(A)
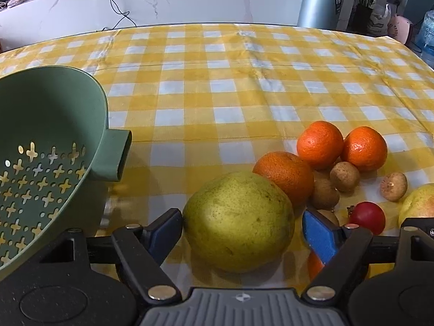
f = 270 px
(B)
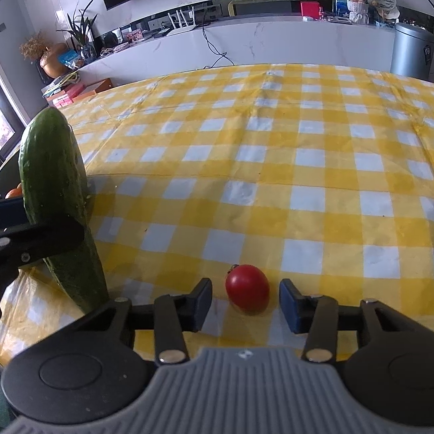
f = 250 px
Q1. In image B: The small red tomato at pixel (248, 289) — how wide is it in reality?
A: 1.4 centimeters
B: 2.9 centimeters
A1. B

